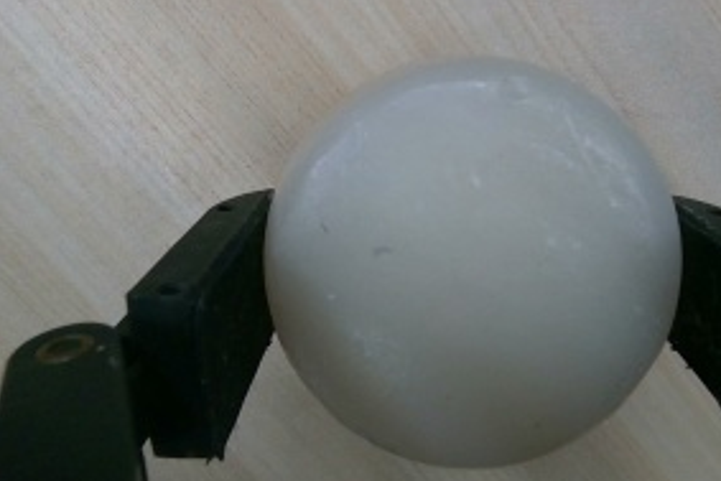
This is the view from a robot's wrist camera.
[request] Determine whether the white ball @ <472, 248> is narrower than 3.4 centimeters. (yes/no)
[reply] No.
